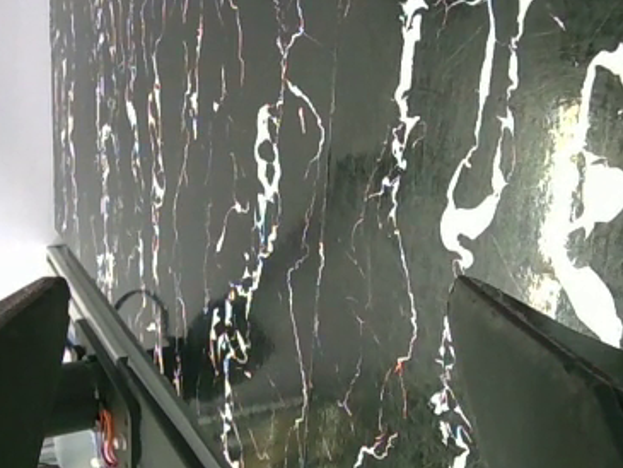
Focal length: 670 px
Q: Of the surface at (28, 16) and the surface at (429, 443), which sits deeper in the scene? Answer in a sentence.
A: I'd go with the surface at (28, 16).
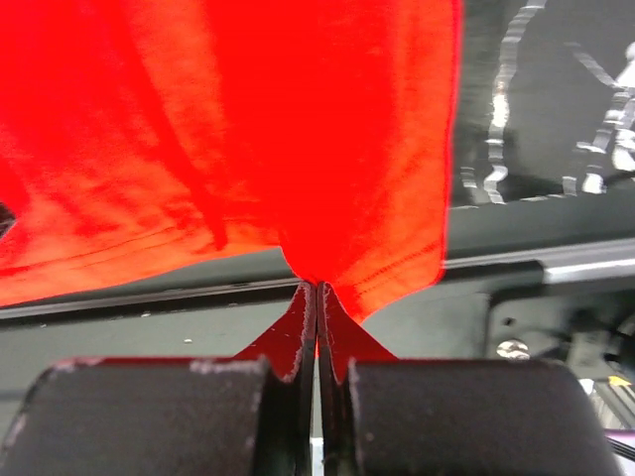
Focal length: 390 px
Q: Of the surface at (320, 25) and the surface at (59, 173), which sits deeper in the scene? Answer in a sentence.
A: I'd go with the surface at (59, 173).
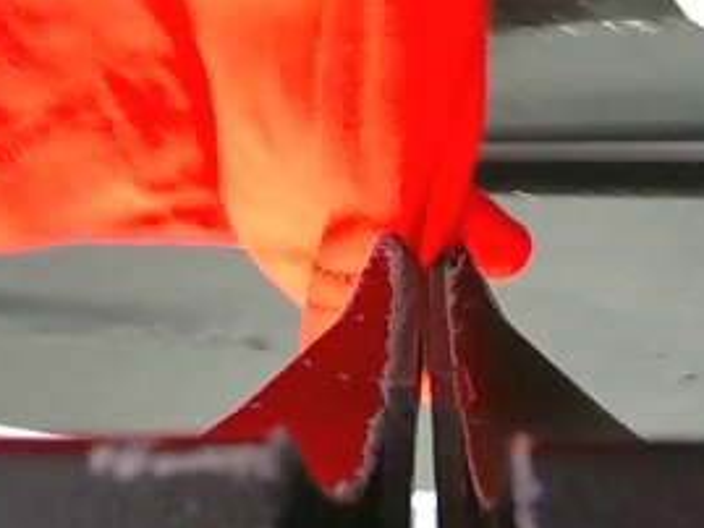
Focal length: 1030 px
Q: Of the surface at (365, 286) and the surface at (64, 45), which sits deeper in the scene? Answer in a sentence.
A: I'd go with the surface at (64, 45).
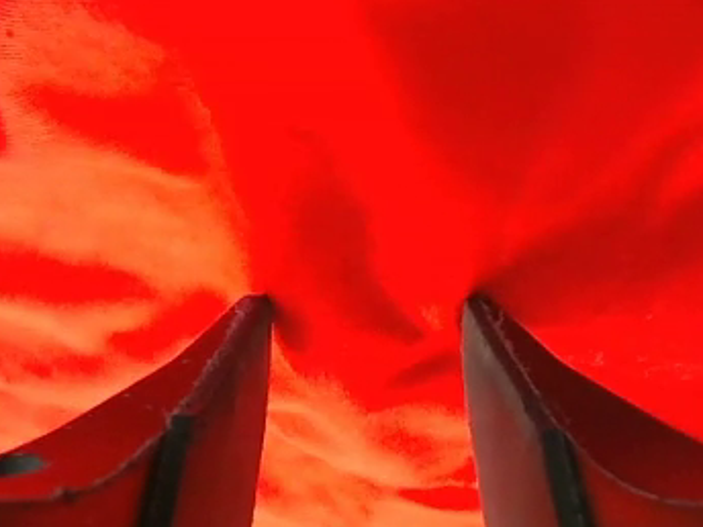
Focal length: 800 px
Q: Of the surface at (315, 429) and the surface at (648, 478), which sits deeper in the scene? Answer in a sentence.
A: I'd go with the surface at (315, 429).
